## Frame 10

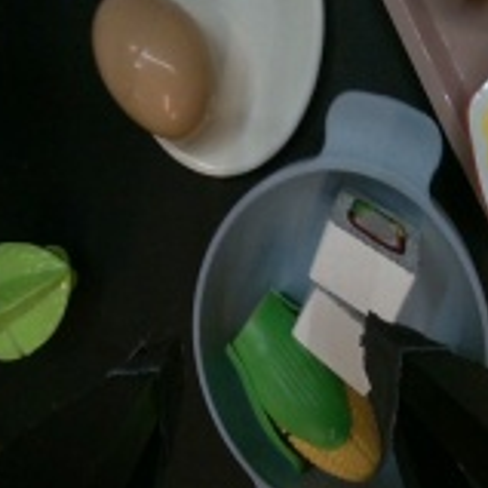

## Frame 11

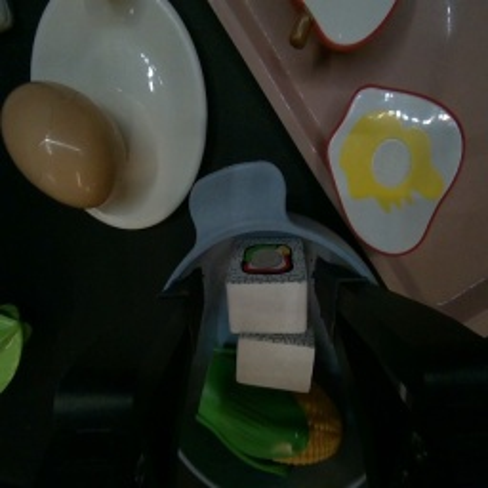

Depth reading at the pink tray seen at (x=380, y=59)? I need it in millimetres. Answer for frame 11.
151 millimetres
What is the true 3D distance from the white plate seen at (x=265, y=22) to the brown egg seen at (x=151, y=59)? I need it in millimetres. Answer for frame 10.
56 millimetres
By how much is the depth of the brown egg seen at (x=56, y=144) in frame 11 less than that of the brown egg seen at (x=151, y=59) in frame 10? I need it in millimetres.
70 millimetres
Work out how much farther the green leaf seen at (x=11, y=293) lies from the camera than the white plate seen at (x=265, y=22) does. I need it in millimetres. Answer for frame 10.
62 millimetres
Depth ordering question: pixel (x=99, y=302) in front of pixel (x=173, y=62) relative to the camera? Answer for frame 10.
No
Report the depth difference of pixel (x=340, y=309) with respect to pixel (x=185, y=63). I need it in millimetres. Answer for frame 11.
-43 millimetres
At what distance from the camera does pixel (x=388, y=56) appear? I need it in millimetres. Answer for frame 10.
223 millimetres
